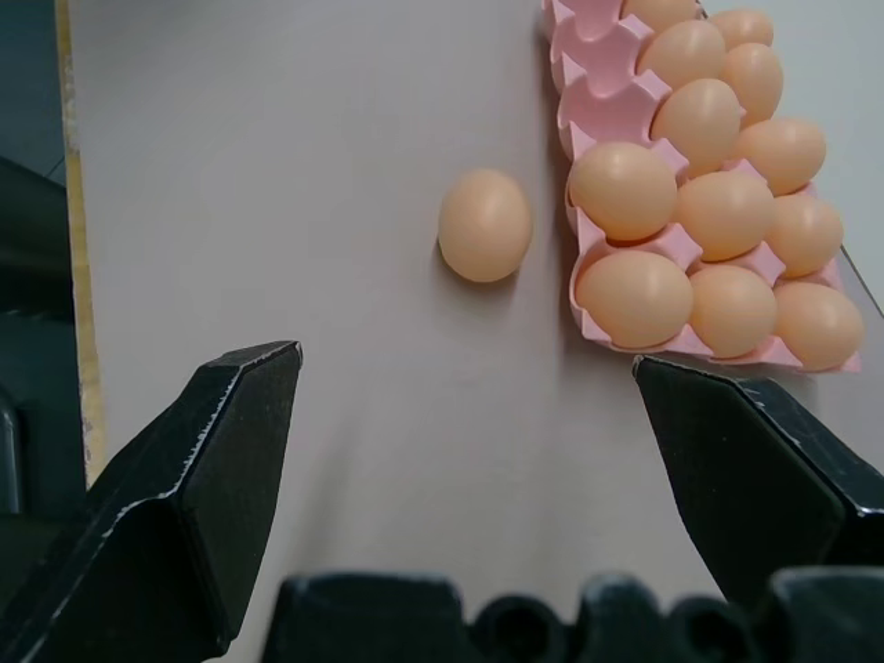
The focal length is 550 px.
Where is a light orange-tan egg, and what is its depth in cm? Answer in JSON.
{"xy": [622, 183], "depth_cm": 22.2}
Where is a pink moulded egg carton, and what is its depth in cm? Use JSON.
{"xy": [609, 102], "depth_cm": 27.4}
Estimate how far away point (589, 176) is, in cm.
22.5
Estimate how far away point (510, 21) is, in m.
0.324
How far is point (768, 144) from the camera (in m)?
0.268
